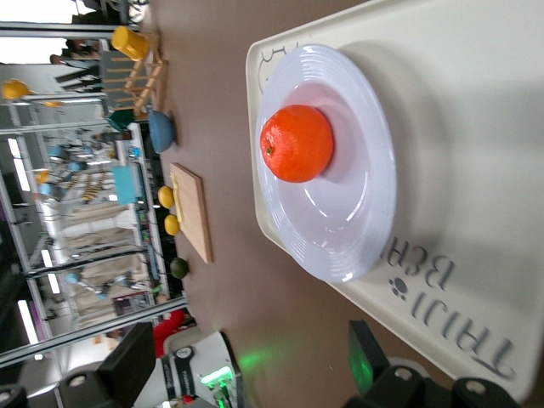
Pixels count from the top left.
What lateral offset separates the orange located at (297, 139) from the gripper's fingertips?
Something like 34 mm to the right.

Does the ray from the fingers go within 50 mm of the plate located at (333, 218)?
no

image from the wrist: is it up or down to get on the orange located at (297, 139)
Up from the camera's view.

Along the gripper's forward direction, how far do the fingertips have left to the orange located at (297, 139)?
That'd be 144 mm.

